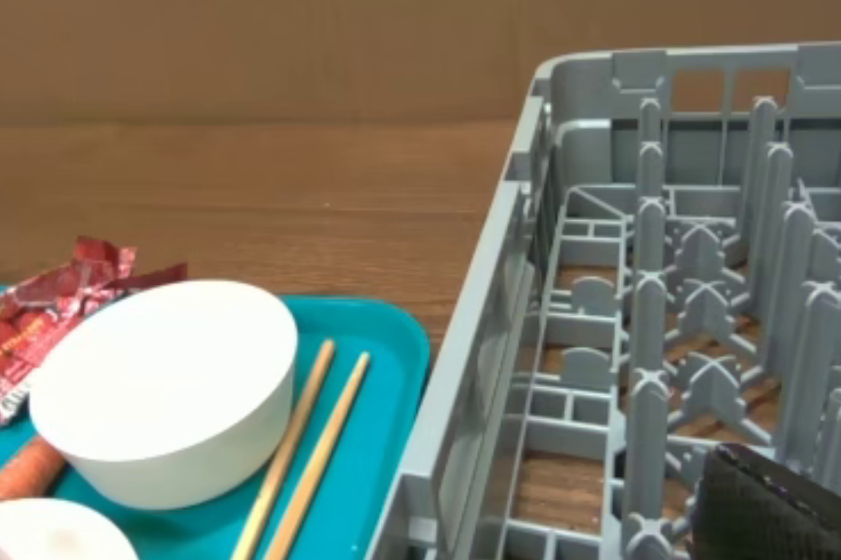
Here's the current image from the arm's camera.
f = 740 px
Q1. With pixel columns counted from the left edge, is the carrot at pixel x=30, y=472's column minus the centre column positive or negative?
A1. negative

Q2. Would a small pan to the right move the bowl at pixel x=161, y=392 closer to the edge of the picture?
A2. yes

